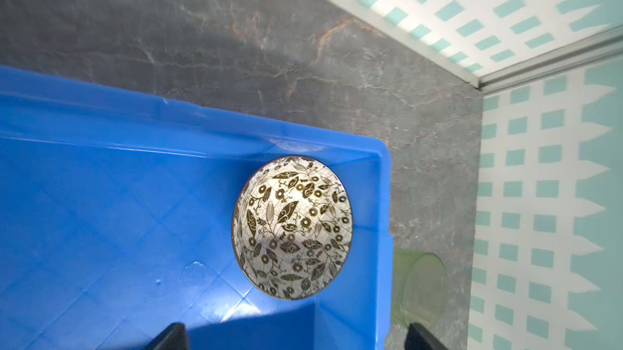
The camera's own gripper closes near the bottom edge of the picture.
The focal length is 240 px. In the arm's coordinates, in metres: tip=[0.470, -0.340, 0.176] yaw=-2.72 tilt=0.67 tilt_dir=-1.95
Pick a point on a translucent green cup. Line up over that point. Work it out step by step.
Translucent green cup: pixel (420, 273)
Going straight down, the gripper lands at: (212, 257)
Gap right in the image: about 0.195 m
Gap up in the image: about -0.020 m
Image right, in the arm's axes = (cos(yaw), sin(yaw)) = (cos(-2.72), sin(-2.72)) = (-0.912, -0.409)
Image up, in the arm's axes = (-sin(yaw), cos(yaw)) = (0.409, -0.912)
Move = gap right * image right + gap up * image up = 0.195 * (-0.912, -0.409) + (-0.020) * (0.409, -0.912) = (-0.186, -0.062) m
Target = tip + move = (0.470, -0.340) + (-0.186, -0.062) = (0.284, -0.402) m
Distance to move = sqrt((-0.186)^2 + (-0.062)^2) = 0.196 m
Lined up before the move (within 0.02 m)? 0.196 >= 0.02, so no
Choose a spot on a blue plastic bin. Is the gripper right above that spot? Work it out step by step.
Blue plastic bin: pixel (98, 177)
Going straight down, the gripper lands at: (212, 257)
Gap right in the image: about -0.084 m
Gap up in the image: about 0.069 m
Image right, in the arm's axes = (cos(yaw), sin(yaw)) = (cos(-2.72), sin(-2.72)) = (-0.912, -0.409)
Image up, in the arm's axes = (-sin(yaw), cos(yaw)) = (0.409, -0.912)
Move = gap right * image right + gap up * image up = -0.084 * (-0.912, -0.409) + 0.069 * (0.409, -0.912) = (0.105, -0.029) m
Target = tip + move = (0.470, -0.340) + (0.105, -0.029) = (0.575, -0.369) m
Distance to move = sqrt(0.105^2 + (-0.029)^2) = 0.109 m
Lined up (within 0.02 m)? 0.109 >= 0.02, so no
